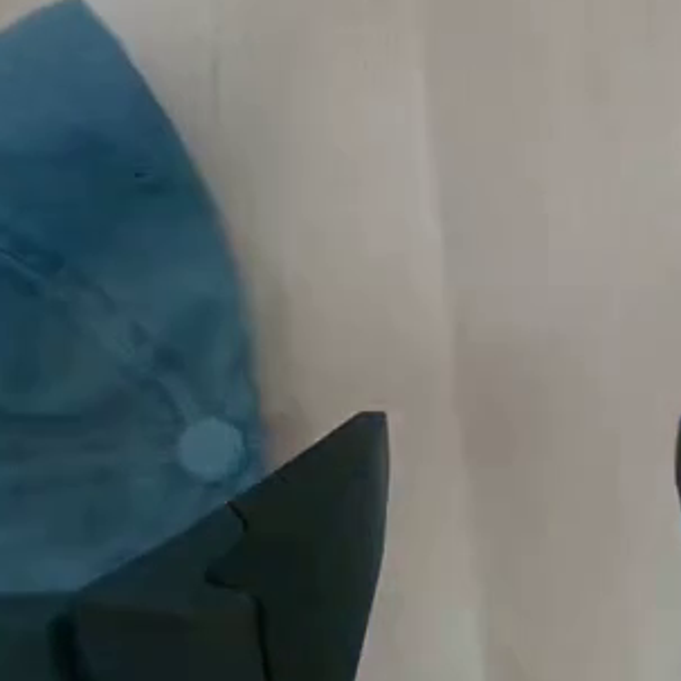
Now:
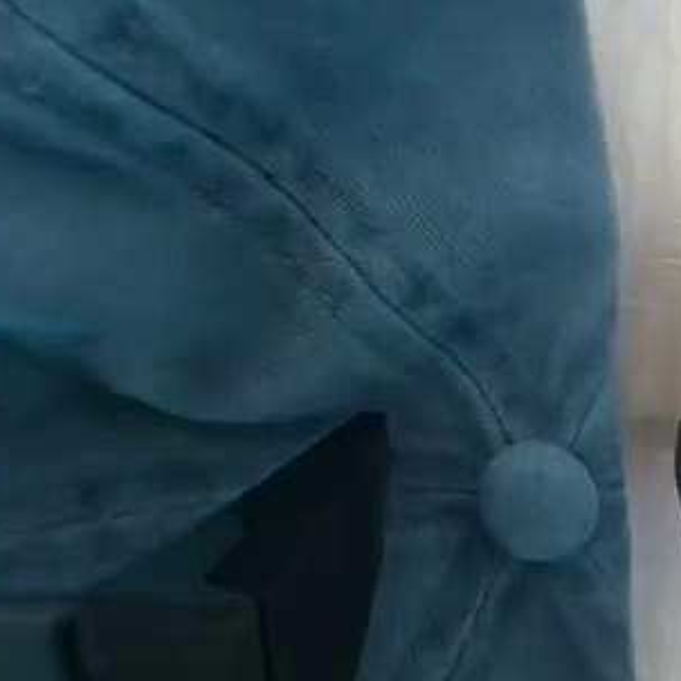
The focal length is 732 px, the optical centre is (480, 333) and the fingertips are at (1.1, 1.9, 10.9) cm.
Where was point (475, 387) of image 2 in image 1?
[176, 391]
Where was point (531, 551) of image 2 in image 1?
[210, 478]
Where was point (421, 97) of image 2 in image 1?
[132, 245]
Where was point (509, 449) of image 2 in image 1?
[196, 423]
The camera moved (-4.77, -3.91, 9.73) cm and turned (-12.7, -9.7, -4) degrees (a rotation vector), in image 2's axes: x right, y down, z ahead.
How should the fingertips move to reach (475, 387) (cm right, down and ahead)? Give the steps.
In image 1: (176, 391)
Lens distortion: small
Corrected for the turn = (176, 391) rotated by (12.7, 9.7, 4) degrees = (314, 213)
Shift in y = 213 − 387 = -174 px
Pixels from centre = 213 − 333 = -120 px
Depth = (focal length × move down − pixels from centre × move ahead) ÷ shift = (732 × (-3.91) − (-120) × 9.73) ÷ (-174) = (-2862.12 − (-1167.6)) ÷ (-174) = -1694.52 ÷ (-174) = 9.7 cm
Right of the camera = (x − centre x) × depth ÷ focal length = (475 − 480) × 9.7 ÷ 732 = -0.1 cm
Down from the camera = (y − centre y) × depth ÷ focal length = (387 − 333) × 9.7 ÷ 732 = 0.7 cm
From the fingertips = (right, down, depth) − fingertips = (-0.1, 0.7, 9.7) − (1.1, 1.9, 10.9) = (-1.2, -1.2, -1.2) cm
Between the fingers? maybe
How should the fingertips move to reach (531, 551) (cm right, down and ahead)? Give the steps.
In image 1: (210, 478)
Lens distortion: small
Corrected for the turn = (210, 478) rotated by (12.7, 9.7, 4) degrees = (344, 297)
Shift in y = 297 − 551 = -254 px
Pixels from centre = 297 − 333 = -36 px
Depth = (focal length × move down − pixels from centre × move ahead) ÷ shift = (732 × (-3.91) − (-36) × 9.73) ÷ (-254) = (-2862.12 − (-350.28)) ÷ (-254) = -2511.84 ÷ (-254) = 9.9 cm
Right of the camera = (x − centre x) × depth ÷ focal length = (531 − 480) × 9.9 ÷ 732 = 0.7 cm
Down from the camera = (y − centre y) × depth ÷ focal length = (551 − 333) × 9.9 ÷ 732 = 2.9 cm
From the fingertips = (right, down, depth) − fingertips = (0.7, 2.9, 9.9) − (1.1, 1.9, 10.9) = (-0.4, 1.0, -1.0) cm
Between the fingers? yes
